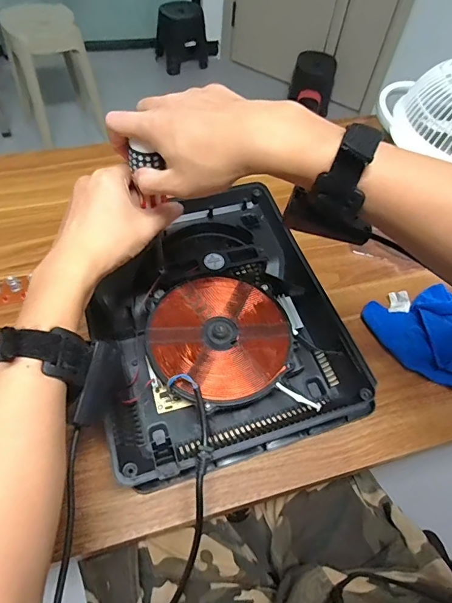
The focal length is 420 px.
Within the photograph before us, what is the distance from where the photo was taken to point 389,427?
46.6cm

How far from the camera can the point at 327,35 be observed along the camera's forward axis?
2.145 metres

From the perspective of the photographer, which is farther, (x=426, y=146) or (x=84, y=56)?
(x=84, y=56)

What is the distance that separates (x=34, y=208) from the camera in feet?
2.021

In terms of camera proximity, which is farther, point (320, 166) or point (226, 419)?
point (226, 419)

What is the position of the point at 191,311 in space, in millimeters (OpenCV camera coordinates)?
(-38, 11, 468)

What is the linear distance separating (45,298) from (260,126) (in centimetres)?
19.5

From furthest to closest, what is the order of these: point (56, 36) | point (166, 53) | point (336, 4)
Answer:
point (166, 53) → point (336, 4) → point (56, 36)

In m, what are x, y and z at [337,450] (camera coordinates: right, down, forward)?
(0.120, 0.159, 0.450)

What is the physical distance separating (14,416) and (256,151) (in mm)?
235

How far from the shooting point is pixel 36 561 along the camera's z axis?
0.245 metres

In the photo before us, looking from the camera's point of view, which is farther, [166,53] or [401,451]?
[166,53]

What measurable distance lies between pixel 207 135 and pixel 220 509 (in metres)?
0.341

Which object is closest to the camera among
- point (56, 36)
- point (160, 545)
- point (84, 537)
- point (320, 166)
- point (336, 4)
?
point (320, 166)

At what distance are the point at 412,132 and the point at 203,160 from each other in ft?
1.750

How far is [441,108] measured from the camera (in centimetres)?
67.4

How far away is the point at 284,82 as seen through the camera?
239.2cm

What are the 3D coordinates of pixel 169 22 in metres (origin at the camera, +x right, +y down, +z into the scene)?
(-0.296, -1.469, 2.212)

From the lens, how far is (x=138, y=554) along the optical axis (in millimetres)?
428

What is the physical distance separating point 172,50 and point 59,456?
2497mm

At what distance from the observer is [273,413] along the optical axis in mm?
450

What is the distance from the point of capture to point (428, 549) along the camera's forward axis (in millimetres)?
535

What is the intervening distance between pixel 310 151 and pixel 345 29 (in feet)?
7.144
